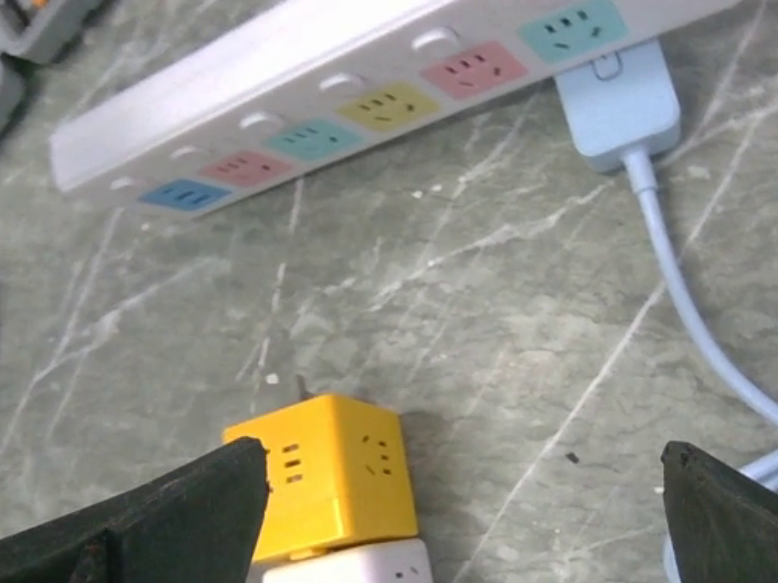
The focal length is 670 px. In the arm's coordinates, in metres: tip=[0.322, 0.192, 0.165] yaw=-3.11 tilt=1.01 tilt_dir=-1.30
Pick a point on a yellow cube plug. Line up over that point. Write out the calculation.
Yellow cube plug: at (341, 506)
Going straight down, the gripper lands at: (600, 443)
Gap right in the image ~ -0.088 m
Gap up in the image ~ -0.024 m
Image right, in the arm's axes = (cos(yaw), sin(yaw)) = (cos(-3.11), sin(-3.11)) = (-1.000, -0.032)
Image up, in the arm's axes = (-sin(yaw), cos(yaw)) = (0.032, -1.000)
Move = gap right * image right + gap up * image up = -0.088 * (-1.000, -0.032) + (-0.024) * (0.032, -1.000) = (0.087, 0.027) m
Goal = tip + move = (0.322, 0.192) + (0.087, 0.027) = (0.409, 0.219) m
Distance to move = sqrt(0.087**2 + 0.027**2) = 0.091 m
Lined up before moving (within 0.02 m)? 0.091 >= 0.02, so no
